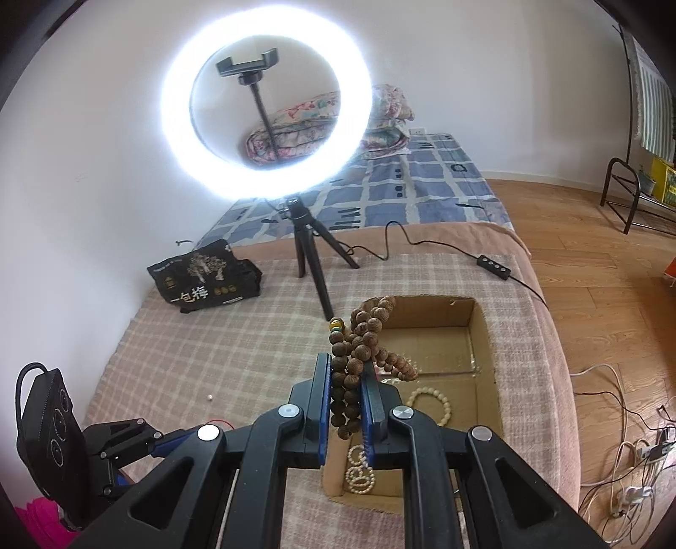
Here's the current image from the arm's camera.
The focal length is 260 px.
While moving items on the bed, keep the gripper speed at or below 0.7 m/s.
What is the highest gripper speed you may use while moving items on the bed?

The highest gripper speed you may use is 0.7 m/s.

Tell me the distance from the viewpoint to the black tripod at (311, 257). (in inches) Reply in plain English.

Approximately 16.0 in.

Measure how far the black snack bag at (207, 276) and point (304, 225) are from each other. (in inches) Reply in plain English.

I'd say 9.6 in.

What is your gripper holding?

A strand of brown beads

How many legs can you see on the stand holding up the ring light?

You can see three legs on the stand.

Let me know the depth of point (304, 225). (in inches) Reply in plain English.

Point (304, 225) sits about 15.2 in away.

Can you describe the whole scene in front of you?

You are facing a bed covered with a pinkish plaid cloth and a blue patterned sheet, with folded floral bedding at the far end. A lit ring light, a black bag and an open cardboard box are on the bed. To the right is a wooden floor with some cables and a dark metal rack.

